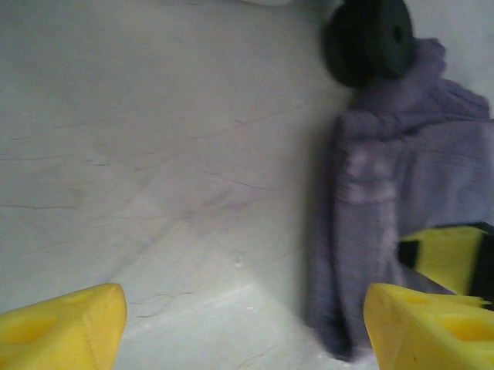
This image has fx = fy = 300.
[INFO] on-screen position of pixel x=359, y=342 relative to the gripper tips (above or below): Below.
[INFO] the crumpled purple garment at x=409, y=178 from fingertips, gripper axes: Right by 5.7 inches, down by 1.5 inches, forward by 6.7 inches.
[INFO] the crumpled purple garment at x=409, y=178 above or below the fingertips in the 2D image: Above.
